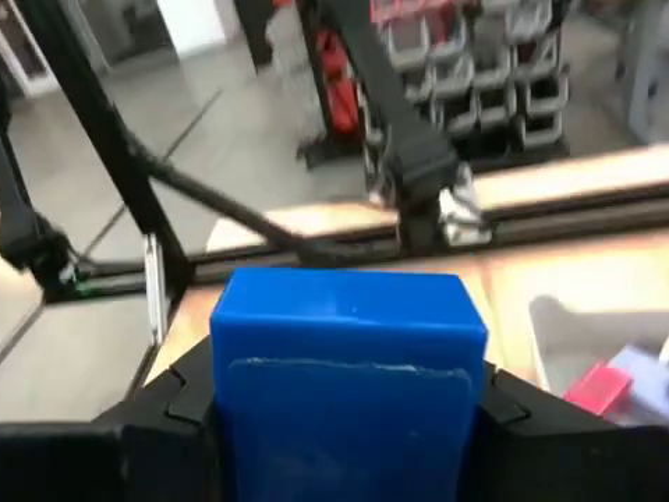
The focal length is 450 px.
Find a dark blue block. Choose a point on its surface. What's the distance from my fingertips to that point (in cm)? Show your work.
Where the fingertips would meet: pixel (314, 329), depth ≈ 10.9 cm
Dark blue block: pixel (347, 347), depth ≈ 5.9 cm
Ahead = object depth - fingertip depth = 5.9 - 10.9 = -5.0 cm
Right of the fingertips ≈ 0.0 cm
Down from the fingertips ≈ -0.6 cm
Distance = √(ahead² + right² + down²) = √((-5.0)² + 0.0² + (-0.6)²) = 5.0 cm
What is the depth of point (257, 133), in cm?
348.9
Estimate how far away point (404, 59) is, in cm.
193.2
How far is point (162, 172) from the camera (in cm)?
58.7
